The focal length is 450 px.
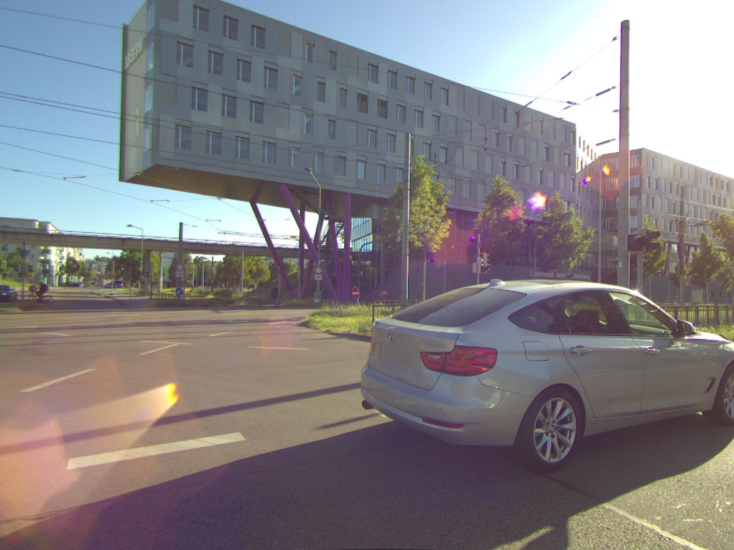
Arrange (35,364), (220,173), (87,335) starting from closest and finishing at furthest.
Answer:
(35,364) < (87,335) < (220,173)

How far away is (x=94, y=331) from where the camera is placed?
40.4 feet

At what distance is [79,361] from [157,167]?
41.2m

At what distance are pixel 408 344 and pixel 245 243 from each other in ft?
219

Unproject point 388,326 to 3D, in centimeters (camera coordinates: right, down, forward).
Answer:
(15, 34, 308)

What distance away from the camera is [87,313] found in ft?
61.4

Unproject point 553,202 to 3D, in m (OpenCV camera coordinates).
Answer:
(22.45, -8.36, 53.31)

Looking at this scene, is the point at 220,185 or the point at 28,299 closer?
the point at 28,299

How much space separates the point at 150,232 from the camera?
61039mm

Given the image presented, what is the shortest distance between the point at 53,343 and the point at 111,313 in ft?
33.2

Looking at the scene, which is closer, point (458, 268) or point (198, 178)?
point (198, 178)

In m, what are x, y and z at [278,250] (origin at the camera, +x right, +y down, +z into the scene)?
(-13.44, -3.55, 69.67)

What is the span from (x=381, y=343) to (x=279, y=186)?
46.7 meters

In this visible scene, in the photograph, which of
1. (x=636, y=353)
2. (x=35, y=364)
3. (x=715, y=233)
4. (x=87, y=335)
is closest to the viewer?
(x=636, y=353)

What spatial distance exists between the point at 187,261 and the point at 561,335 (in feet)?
122

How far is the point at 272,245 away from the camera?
6038cm

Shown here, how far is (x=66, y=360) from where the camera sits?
7.94 metres

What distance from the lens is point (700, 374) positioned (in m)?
4.64

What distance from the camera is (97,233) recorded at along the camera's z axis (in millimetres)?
57982

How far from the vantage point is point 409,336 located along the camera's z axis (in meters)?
3.17

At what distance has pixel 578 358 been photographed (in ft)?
12.2

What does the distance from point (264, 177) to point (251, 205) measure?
12721 mm

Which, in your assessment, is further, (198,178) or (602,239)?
(602,239)
